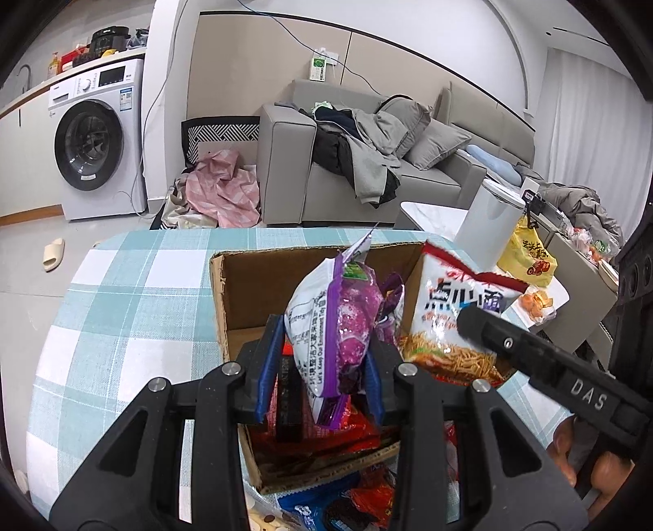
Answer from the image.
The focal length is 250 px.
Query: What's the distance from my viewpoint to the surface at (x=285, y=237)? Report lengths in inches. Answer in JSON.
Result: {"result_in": 19.0}
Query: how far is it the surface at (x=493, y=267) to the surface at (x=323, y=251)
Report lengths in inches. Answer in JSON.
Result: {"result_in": 30.4}
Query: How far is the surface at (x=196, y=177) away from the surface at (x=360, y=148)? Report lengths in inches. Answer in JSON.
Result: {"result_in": 46.5}
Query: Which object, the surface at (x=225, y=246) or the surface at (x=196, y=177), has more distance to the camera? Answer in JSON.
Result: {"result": "surface at (x=196, y=177)"}
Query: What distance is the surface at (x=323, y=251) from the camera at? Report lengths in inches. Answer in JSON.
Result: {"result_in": 9.8}
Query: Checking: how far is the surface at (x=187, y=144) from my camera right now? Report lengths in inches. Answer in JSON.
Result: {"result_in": 67.1}
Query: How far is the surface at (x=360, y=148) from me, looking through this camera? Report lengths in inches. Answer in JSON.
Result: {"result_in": 52.4}
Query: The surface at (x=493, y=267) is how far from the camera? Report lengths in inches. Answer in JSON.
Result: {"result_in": 28.7}
